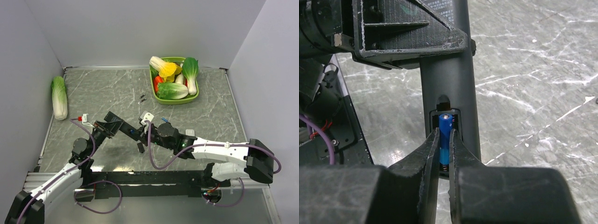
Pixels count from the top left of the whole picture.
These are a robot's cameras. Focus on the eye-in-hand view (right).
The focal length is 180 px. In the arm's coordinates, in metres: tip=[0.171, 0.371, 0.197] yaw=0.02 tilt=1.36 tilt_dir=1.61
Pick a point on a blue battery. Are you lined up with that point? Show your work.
Blue battery: pixel (445, 125)
Going straight down, the gripper lands at: (445, 133)
Error right in the picture: about 0.001 m
Error up in the picture: about 0.002 m
Picture right, in the arm's axes = (cos(yaw), sin(yaw)) = (cos(0.02), sin(0.02)) = (1.000, 0.020)
Picture up, in the arm's axes = (-sin(yaw), cos(yaw)) = (-0.020, 1.000)
Move = error right * picture right + error up * picture up = 0.001 * (1.000, 0.020) + 0.002 * (-0.020, 1.000) = (0.001, 0.002) m
Goal = tip + move = (0.171, 0.371) + (0.001, 0.002) = (0.172, 0.373) m
Length of the move = sqrt(0.001^2 + 0.002^2) = 0.002 m
Lined up (within 0.02 m)? 0.002 < 0.02, so yes
